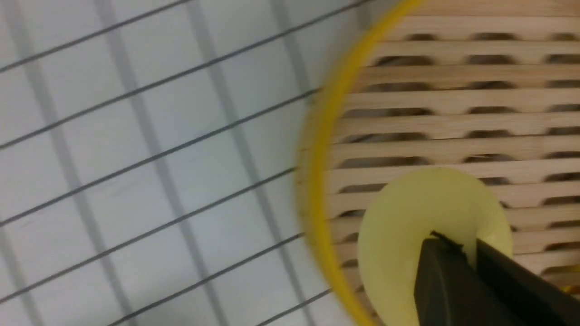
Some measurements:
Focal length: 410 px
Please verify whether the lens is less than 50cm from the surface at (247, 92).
Yes.

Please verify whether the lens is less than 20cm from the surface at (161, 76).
No.

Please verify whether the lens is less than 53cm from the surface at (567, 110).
Yes.

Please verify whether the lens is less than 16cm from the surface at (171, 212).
No.

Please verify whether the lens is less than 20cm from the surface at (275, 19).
No.

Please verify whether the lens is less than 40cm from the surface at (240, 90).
Yes.

